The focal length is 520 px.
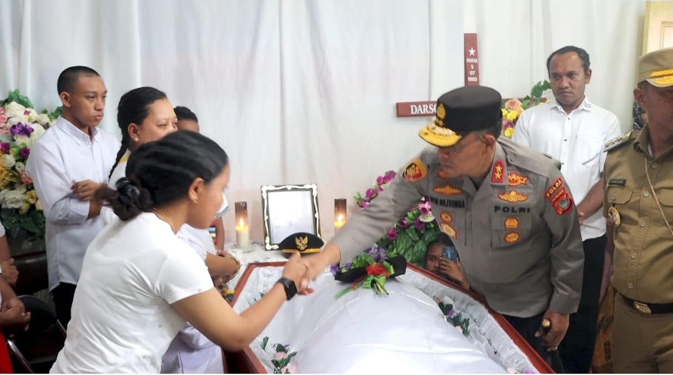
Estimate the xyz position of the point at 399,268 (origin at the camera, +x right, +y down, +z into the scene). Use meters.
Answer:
(0.26, 0.34, 2.15)

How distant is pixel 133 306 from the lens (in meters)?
1.17

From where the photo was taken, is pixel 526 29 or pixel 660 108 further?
pixel 526 29

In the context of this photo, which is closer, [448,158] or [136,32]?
[448,158]

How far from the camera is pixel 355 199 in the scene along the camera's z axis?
347 cm

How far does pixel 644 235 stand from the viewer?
1731 millimetres

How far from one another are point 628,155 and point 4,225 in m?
3.07

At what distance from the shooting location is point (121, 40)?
3.22 metres

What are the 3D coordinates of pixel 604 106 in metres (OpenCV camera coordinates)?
(1.89, -0.57, 3.67)

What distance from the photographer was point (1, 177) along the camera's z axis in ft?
9.21

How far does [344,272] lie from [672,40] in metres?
2.84

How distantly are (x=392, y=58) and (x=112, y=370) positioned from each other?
9.19ft

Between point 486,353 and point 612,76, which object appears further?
point 612,76

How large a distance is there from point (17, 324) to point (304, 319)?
1191mm

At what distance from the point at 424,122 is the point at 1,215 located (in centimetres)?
263

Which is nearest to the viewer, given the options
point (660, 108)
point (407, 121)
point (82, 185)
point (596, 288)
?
point (660, 108)

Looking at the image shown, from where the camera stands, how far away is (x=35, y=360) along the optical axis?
7.72 ft

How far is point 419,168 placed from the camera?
1979mm

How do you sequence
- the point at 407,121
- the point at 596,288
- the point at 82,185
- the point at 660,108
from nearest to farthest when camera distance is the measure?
the point at 660,108 → the point at 82,185 → the point at 596,288 → the point at 407,121

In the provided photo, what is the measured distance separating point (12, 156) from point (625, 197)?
2924 millimetres

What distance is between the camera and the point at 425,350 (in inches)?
63.7

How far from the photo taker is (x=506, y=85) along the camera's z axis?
363 cm

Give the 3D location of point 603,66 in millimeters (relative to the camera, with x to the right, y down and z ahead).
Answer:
(1869, -848, 3639)
